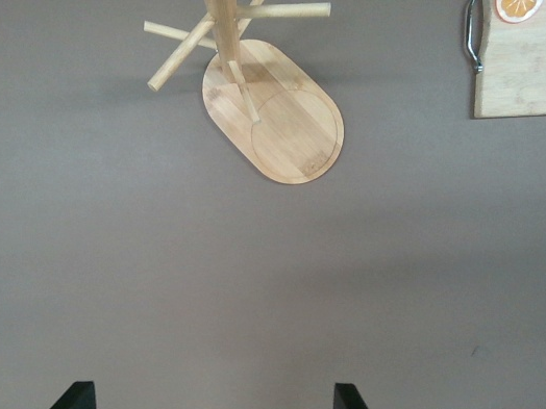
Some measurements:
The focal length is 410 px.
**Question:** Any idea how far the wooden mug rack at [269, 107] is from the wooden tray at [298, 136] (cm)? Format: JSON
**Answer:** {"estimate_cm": 5.7}

